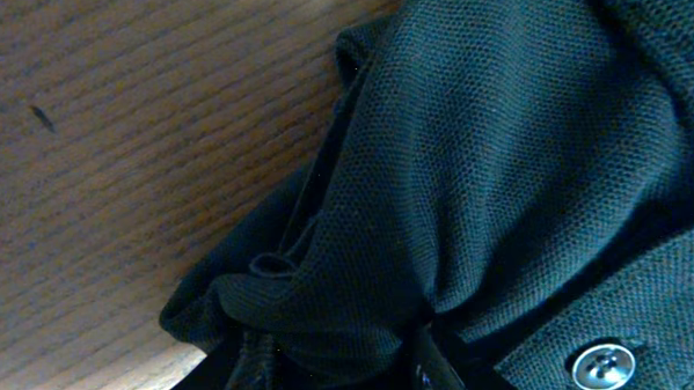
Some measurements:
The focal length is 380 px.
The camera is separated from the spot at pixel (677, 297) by nine centimetres.
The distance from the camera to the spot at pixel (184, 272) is nine centimetres.
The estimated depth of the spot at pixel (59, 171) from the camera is eight centimetres.
